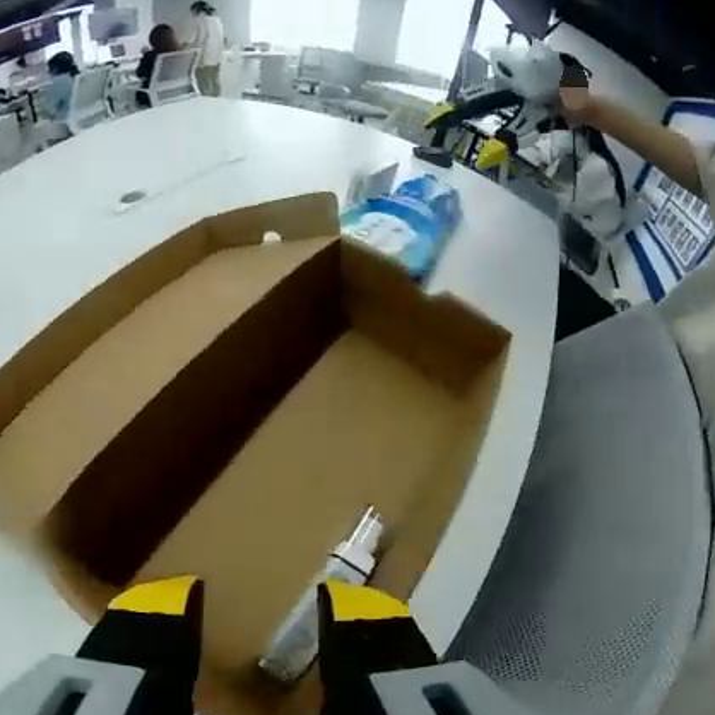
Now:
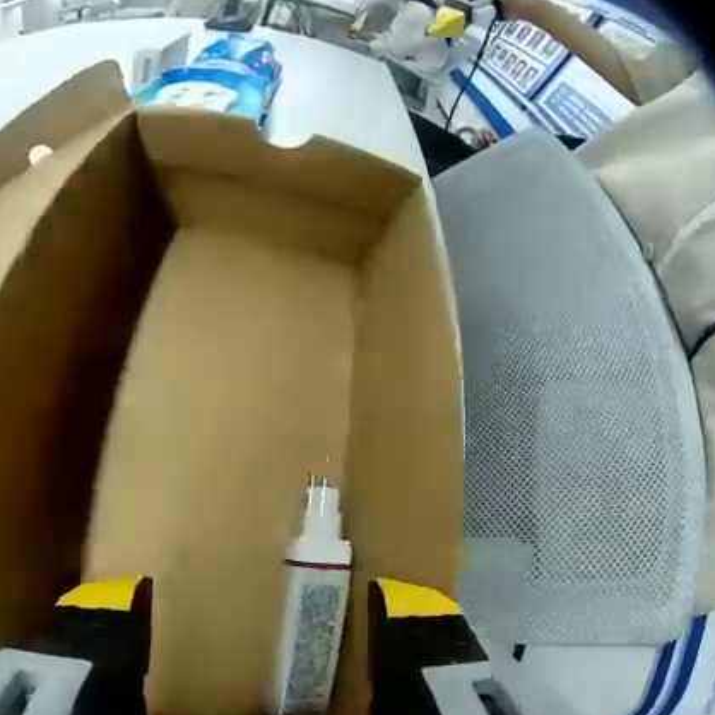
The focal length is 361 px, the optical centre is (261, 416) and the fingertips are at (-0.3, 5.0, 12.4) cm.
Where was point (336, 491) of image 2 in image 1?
[381, 525]
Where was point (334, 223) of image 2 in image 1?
[449, 360]
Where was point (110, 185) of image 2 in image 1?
[312, 283]
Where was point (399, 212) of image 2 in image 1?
[489, 363]
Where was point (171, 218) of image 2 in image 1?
[345, 318]
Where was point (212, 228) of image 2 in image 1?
[370, 335]
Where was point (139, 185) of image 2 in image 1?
[330, 286]
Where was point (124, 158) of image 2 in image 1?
[325, 266]
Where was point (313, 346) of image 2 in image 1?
[406, 440]
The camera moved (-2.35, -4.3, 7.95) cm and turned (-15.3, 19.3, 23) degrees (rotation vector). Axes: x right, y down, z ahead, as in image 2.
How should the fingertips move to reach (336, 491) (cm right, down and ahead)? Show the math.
Same point in image 1: (381, 525)
Lens distortion: small
Corrected for the turn = (381, 525) rotated by (15.3, -19.3, -23) degrees = (267, 397)
Shift in y = 397 - 491 = -94 px
Pixels from centre = 397 - 416 = -19 px
Depth = (focal length * move down - pixels from centre * move ahead) / shift = (361 * (-4.3) - (-19) * 7.95) / (-94) = (-1552.3 - (-151.05)) / (-94) = -1401.25 / (-94) = 14.9 cm
Right of the camera = (x - centre x) * depth / focal length = (336 - 261) * 14.9 / 361 = 3.1 cm
Down from the camera = (y - centre y) * depth / focal length = (491 - 416) * 14.9 / 361 = 3.1 cm
From the fingertips = (right, down, depth) - fingertips = (3.1, 3.1, 14.9) - (-0.3, 5.0, 12.4) = (3.4, -1.9, 2.5) cm
If I closed now, would that point be between the fingertips? no
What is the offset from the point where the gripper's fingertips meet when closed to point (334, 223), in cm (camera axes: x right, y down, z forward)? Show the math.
Same point in image 1: (449, 360)
Lens distortion: too large to triangulate
Estimated depth: about 18.9 cm
Right of the camera: about 4.3 cm
Down from the camera: about -11.4 cm
From the fingertips = (right, down, depth) - fingertips = (4.3, -11.4, 18.9) - (-0.3, 5.0, 12.4) = (4.6, -16.4, 6.5) cm
If I closed now, would that point be between the fingertips? no
